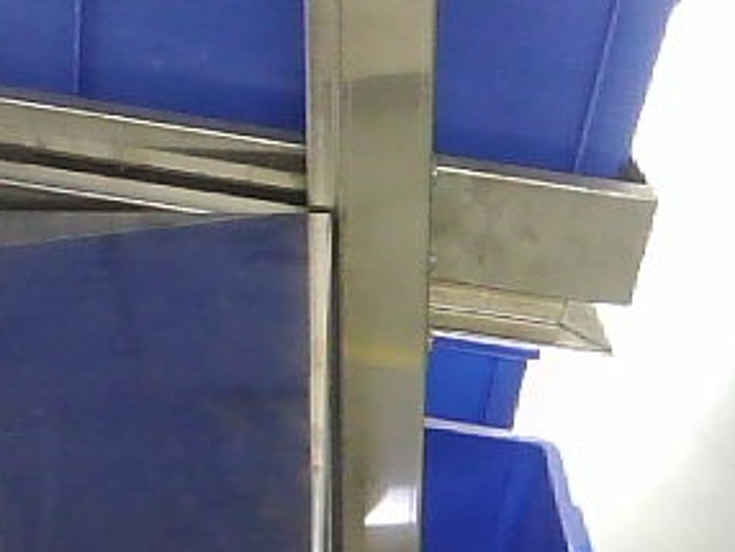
How far off is the spot at pixel (713, 376) from the spot at pixel (399, 458) (cm)? Digits only. Answer: 156.9
I want to know how far the spot at pixel (458, 201) is from the camera. In cm, please. Digits only. Answer: 72.1
Depth of the spot at pixel (399, 458) from the viewer (cm)? Digits only. Answer: 71.0
From the camera's point of view, is the spot at pixel (258, 332) or the spot at pixel (214, 6) farther away? Answer: spot at pixel (214, 6)
